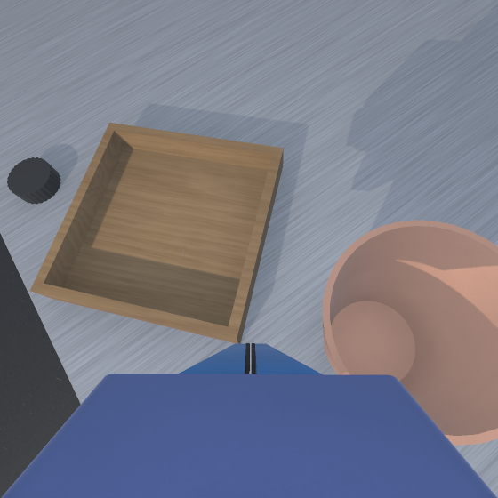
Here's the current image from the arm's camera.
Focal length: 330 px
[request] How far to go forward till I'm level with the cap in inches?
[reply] approx. 5.5 in
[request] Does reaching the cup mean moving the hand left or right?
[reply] right
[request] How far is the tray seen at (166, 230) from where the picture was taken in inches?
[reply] approx. 10.6 in
